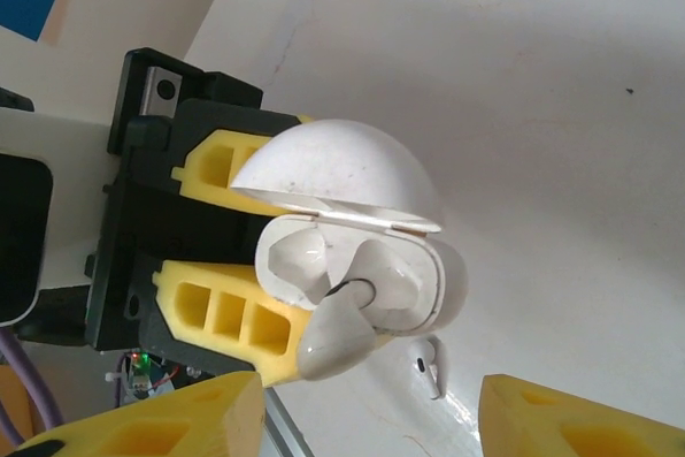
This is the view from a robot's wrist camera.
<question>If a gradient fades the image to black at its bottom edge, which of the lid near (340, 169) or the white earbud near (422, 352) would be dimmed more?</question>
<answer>the white earbud</answer>
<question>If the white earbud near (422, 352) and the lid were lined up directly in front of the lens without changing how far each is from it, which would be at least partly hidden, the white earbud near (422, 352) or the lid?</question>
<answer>the white earbud</answer>
